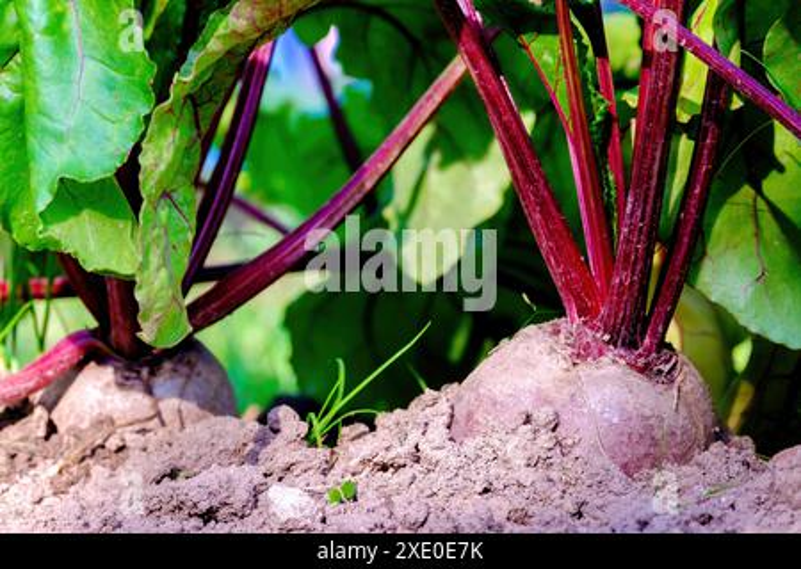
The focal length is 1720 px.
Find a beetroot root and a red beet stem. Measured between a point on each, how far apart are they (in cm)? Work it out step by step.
Beetroot root: at (588, 400), depth ≈ 55.0 cm
Red beet stem: at (691, 214), depth ≈ 56.4 cm
Gap in the image plane ≈ 7.0 cm
Depth gap = 56.4 - 55.0 = 1.4 cm
Straight-line distance = √(gap in the image plane² + depth gap²) = √(7.0² + 1.4²) = 7.1 cm
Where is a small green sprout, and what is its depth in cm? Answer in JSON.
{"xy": [344, 400], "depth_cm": 57.6}
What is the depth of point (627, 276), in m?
0.56
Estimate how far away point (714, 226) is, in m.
0.62
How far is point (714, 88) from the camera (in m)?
0.56
